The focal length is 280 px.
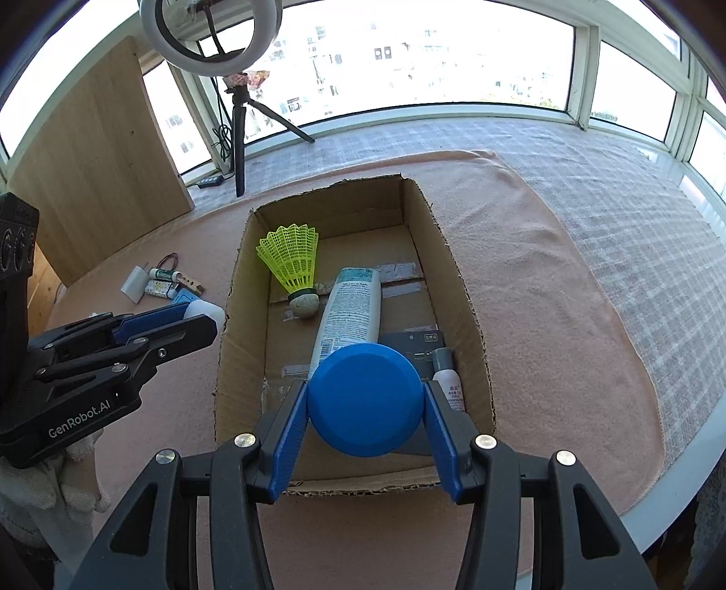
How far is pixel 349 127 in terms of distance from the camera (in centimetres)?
48.4

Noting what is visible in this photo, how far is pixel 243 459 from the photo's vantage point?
0.066 meters

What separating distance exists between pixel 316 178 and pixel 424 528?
45.1 centimetres

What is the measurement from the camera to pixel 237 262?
0.225m

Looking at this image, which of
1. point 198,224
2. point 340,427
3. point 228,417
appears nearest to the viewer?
point 340,427

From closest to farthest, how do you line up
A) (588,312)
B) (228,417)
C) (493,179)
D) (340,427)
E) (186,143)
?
(340,427) < (228,417) < (588,312) < (493,179) < (186,143)

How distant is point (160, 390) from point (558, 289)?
0.443 metres

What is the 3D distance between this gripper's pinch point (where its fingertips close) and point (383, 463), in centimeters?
9.1

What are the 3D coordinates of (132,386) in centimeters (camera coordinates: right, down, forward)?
(-9.1, 2.8, 7.9)

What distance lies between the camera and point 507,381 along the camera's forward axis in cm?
20.3

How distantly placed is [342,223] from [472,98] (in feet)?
1.707

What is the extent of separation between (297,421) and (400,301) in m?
0.176

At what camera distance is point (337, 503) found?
0.176m

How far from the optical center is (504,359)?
8.38 inches

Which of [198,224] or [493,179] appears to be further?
[198,224]

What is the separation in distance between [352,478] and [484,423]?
0.104 meters

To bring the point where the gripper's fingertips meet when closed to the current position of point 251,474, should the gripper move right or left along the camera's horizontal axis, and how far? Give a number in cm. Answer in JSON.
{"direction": "left", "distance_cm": 3.3}

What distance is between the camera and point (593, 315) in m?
0.214

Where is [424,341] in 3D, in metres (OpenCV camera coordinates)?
(0.049, 0.021, 0.221)

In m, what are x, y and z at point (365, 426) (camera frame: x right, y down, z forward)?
(0.000, 0.045, 0.107)

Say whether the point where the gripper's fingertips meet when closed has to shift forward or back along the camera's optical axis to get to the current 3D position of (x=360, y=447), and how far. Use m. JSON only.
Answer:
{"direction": "back", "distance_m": 0.024}

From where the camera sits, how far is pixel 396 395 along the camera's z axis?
11.1 centimetres

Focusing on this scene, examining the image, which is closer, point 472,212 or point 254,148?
point 472,212

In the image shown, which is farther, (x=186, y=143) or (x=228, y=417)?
(x=186, y=143)

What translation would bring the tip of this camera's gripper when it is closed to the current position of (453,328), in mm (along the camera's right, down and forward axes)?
(65, -27, 71)

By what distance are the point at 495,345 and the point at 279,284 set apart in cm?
21.7

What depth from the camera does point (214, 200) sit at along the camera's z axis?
432mm
